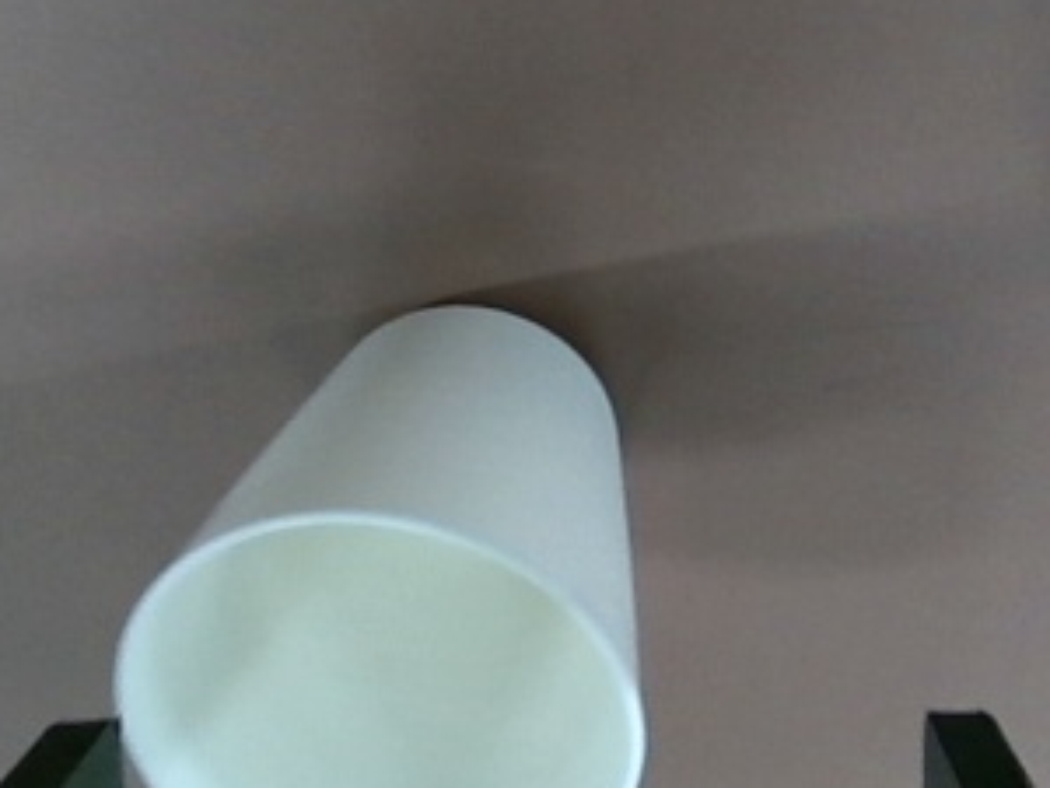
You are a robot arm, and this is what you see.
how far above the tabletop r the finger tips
About 10.0cm.

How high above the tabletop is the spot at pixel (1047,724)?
About 0.0cm.

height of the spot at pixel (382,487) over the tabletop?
About 7.3cm.

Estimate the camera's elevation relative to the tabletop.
About 22.5cm.

